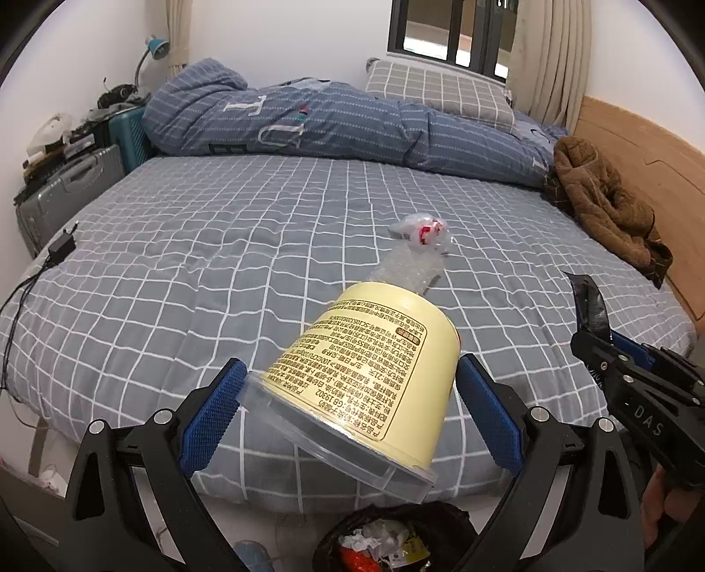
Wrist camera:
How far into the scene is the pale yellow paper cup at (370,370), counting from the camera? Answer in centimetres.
I'd say 8.2 cm.
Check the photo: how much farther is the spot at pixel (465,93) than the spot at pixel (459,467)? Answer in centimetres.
61.8 cm behind.
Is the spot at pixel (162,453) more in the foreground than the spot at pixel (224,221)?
Yes.
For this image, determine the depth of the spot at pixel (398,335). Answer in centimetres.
The spot at pixel (398,335) sits about 9.3 cm away.
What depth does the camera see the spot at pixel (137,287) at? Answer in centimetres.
Its depth is about 28.5 cm.
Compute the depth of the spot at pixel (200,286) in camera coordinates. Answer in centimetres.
30.7 cm, roughly.
